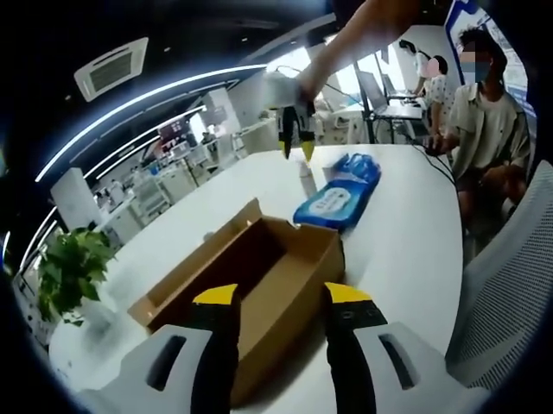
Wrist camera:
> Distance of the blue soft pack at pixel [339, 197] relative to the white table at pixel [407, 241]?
18.5cm
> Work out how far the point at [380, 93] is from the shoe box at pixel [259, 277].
114.6cm
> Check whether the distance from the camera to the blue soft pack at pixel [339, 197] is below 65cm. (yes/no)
yes
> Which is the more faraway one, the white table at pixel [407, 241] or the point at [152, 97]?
the point at [152, 97]
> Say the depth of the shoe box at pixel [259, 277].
32.1cm
